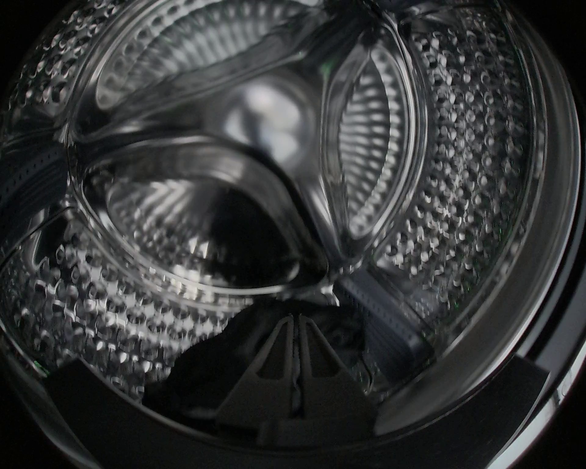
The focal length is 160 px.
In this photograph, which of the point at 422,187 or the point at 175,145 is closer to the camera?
the point at 175,145

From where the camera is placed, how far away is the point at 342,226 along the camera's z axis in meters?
0.22

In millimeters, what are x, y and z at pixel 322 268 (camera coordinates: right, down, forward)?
(46, 54, 244)

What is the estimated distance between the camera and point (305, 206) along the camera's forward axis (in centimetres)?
17.8

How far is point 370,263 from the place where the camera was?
0.26 metres

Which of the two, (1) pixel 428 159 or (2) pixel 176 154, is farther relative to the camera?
(1) pixel 428 159

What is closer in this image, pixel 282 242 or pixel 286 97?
pixel 286 97

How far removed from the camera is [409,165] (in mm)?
211

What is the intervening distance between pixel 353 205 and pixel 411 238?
106mm

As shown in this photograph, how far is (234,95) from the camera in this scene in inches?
4.05

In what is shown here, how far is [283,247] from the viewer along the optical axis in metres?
0.21

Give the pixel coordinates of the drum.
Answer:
(464, 183)

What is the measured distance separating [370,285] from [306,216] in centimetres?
13.2

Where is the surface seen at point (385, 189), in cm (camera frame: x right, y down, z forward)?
(15.0, -7.3, 23.0)

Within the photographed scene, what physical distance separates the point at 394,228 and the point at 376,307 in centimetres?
14.1

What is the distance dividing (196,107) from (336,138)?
0.14 metres

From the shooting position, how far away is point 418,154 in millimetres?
197

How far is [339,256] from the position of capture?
238mm
